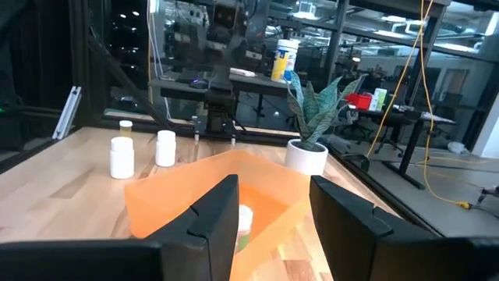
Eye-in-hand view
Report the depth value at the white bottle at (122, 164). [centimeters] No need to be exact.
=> The range from the camera to the white bottle at (122, 164) is 45 cm.
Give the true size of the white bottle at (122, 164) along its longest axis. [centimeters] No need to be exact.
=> The physical length of the white bottle at (122, 164) comes to roughly 8 cm.
